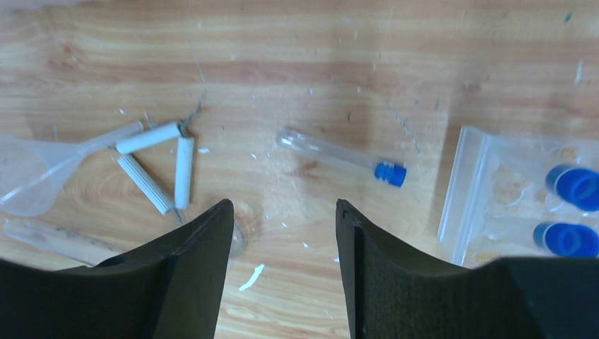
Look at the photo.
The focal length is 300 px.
How far is point (444,190) from point (310,241), in cm? Tell me briefly.
Straight-line distance, point (444,190) to point (310,241): 9.7 centimetres.
is point (63,22) behind point (459,104) depth-wise
Yep.
Can you tell how far point (444,190) is from the camera, in cm? Answer in a sentence.
Measured from the camera, point (444,190) is 19.0 centimetres away.
Give the 3D distance separating point (529,116) and point (459,104). (Unit: cm) Answer in a sentence.
The distance separating point (529,116) and point (459,104) is roughly 3.8 centimetres.
